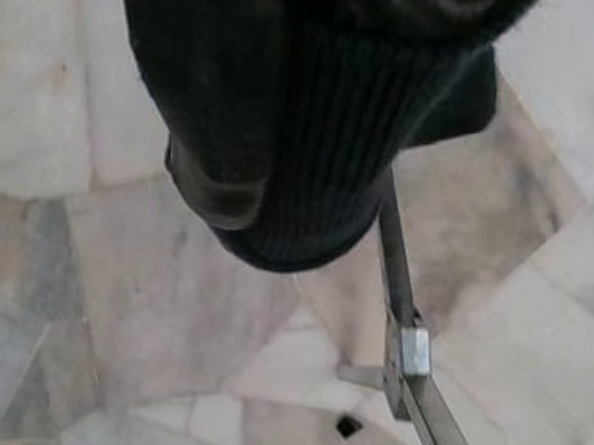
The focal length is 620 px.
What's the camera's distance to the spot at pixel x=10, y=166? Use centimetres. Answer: 70.0 cm
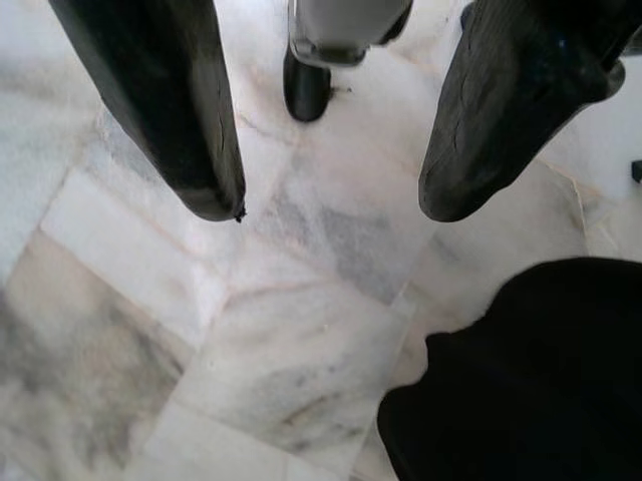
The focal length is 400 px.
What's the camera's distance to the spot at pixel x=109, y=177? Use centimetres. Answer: 60.7 cm
